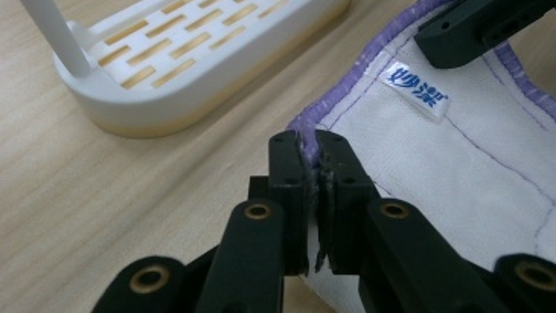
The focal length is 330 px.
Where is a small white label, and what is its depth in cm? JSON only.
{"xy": [421, 92], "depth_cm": 11.6}
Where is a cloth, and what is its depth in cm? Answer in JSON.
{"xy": [468, 145], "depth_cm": 11.5}
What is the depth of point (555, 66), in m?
0.18
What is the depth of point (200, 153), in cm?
13.6
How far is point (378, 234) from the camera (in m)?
0.06
